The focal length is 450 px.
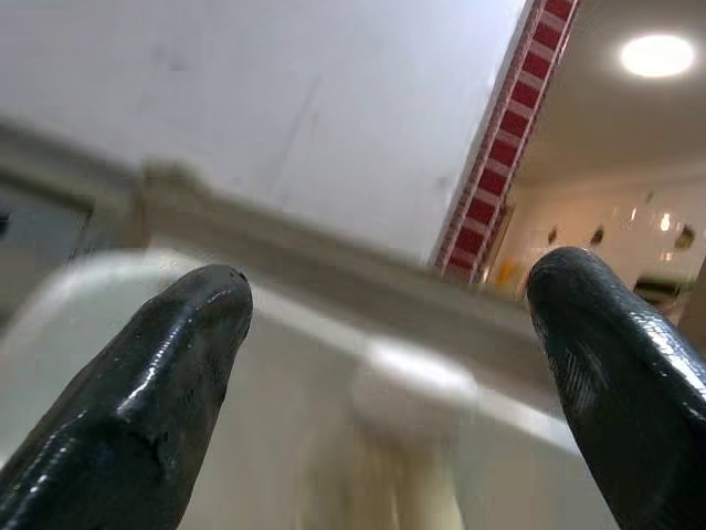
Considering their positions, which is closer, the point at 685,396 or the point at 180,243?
the point at 685,396

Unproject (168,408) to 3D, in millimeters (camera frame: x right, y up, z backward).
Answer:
(-26, -21, -64)

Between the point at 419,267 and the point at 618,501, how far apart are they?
12.5 centimetres

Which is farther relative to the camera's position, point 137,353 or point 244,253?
point 244,253

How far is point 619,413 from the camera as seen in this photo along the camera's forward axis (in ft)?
0.231

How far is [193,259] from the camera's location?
225 millimetres

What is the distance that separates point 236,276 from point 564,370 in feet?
0.222

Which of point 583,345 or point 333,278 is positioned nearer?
point 583,345

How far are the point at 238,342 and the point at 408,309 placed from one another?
100mm

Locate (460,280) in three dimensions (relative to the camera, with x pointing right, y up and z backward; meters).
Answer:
(0.044, -0.006, -0.183)

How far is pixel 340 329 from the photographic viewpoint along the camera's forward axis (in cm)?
18.8

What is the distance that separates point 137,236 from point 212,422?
0.191 meters

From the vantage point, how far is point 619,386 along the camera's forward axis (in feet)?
0.228

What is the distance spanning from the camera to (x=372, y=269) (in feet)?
0.633

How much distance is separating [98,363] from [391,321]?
0.433 ft

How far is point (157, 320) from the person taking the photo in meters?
0.070

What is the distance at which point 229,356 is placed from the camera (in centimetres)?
8.9

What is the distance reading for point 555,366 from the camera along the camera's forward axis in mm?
90

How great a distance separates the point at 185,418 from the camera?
0.069 meters

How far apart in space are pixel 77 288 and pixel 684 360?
0.629 feet

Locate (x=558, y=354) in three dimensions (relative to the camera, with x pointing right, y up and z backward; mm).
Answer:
(40, -17, -87)
